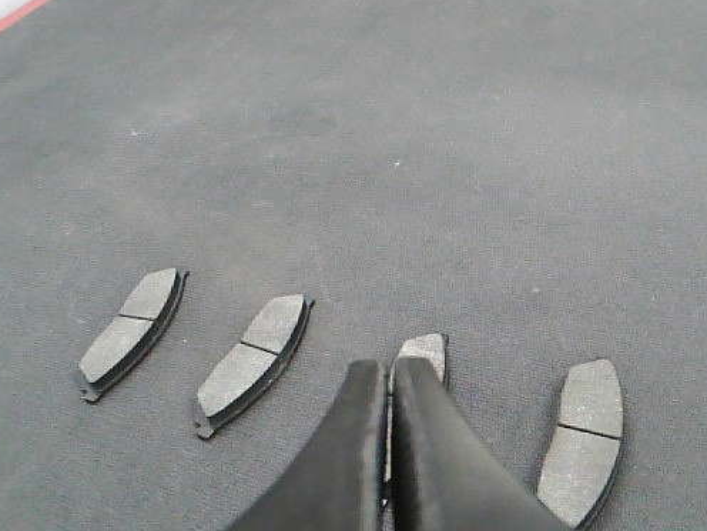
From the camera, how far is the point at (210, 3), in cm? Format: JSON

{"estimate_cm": 90.2}

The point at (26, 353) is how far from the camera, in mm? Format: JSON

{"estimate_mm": 516}

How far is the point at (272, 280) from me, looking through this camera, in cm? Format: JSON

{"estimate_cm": 51.7}

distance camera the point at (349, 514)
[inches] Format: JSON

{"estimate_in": 3.0}

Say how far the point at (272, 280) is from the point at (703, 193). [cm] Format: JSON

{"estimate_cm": 31.3}

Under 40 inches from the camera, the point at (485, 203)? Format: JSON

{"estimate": true}

